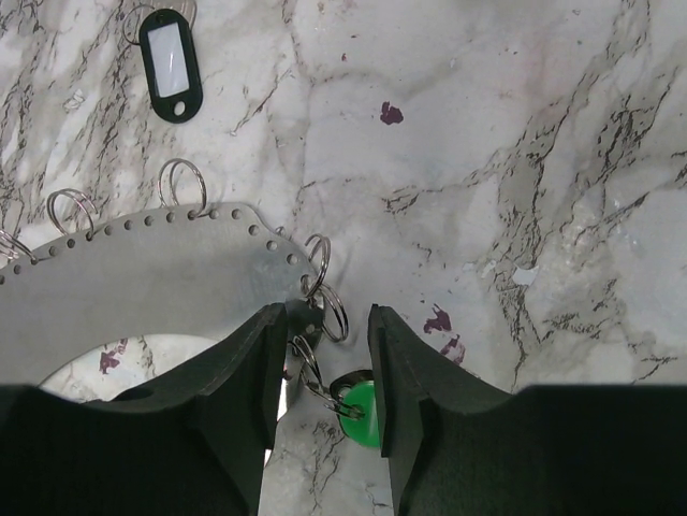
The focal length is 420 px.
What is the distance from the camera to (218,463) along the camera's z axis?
7.6 centimetres

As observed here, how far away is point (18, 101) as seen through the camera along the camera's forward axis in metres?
0.191

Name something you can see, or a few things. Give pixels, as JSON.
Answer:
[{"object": "split ring", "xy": [345, 315]}]

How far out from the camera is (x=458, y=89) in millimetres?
154

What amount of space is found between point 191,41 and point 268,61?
0.118 ft

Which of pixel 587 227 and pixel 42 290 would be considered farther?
pixel 42 290

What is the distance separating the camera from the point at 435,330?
15.0 cm

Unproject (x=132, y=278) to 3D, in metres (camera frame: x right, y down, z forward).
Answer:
(-0.089, 0.007, 0.174)

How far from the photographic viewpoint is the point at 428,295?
0.151m

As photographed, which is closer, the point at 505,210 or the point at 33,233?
the point at 505,210

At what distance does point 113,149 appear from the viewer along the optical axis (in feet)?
0.590

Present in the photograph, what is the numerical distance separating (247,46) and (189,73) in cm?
2.7

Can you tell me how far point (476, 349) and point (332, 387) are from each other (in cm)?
5.3

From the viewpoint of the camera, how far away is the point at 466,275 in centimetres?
14.9

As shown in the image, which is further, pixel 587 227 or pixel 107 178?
pixel 107 178

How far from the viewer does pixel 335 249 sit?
0.159 metres

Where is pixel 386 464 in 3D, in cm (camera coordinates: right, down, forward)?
(1.4, 7.2, 15.0)
